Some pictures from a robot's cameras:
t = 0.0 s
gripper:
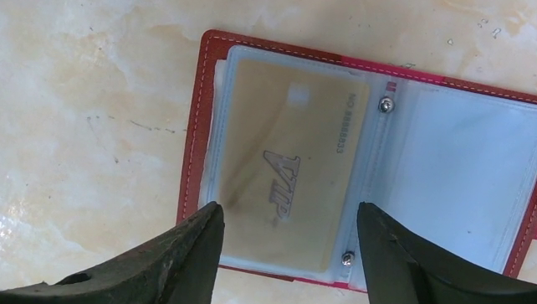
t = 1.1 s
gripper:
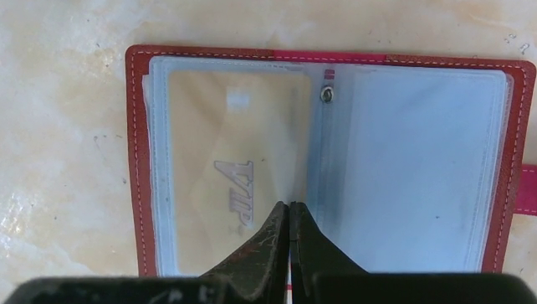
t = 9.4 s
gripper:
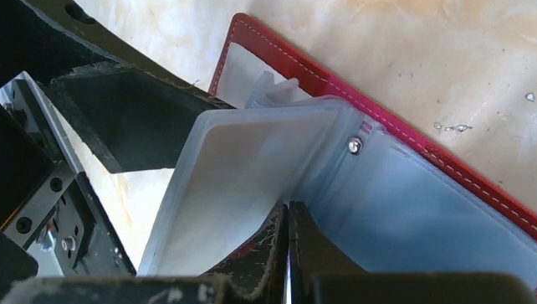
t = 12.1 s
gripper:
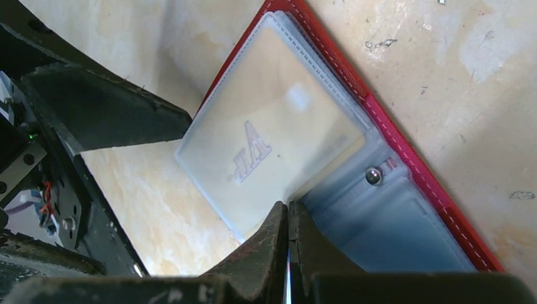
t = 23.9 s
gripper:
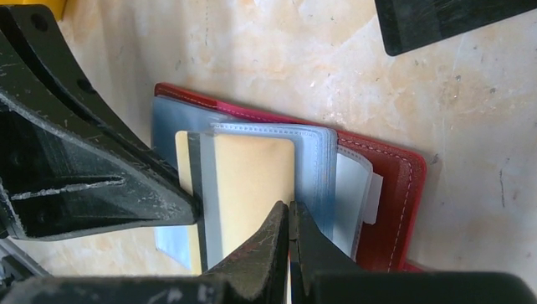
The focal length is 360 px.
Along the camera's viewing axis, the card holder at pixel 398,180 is 12cm out.
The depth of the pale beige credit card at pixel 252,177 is 15cm.
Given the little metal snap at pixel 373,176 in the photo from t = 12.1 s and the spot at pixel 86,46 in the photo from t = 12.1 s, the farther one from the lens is the spot at pixel 86,46 in the photo from t = 12.1 s.
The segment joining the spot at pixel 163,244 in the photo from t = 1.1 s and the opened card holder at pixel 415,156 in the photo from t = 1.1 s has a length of 12cm.
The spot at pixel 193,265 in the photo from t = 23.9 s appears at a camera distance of 18cm.
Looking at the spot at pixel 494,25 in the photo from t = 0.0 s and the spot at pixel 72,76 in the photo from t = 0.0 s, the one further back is the spot at pixel 72,76 in the photo from t = 0.0 s.
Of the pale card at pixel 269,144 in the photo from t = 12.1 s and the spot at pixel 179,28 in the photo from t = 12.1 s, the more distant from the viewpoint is the spot at pixel 179,28 in the photo from t = 12.1 s.
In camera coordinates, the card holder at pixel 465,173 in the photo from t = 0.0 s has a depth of 15cm.
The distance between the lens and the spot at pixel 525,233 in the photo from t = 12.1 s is 9cm.
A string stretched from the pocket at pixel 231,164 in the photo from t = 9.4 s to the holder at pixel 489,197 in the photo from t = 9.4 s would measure 8cm.
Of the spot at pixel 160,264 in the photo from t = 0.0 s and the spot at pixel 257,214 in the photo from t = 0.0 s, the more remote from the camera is the spot at pixel 257,214 in the photo from t = 0.0 s.
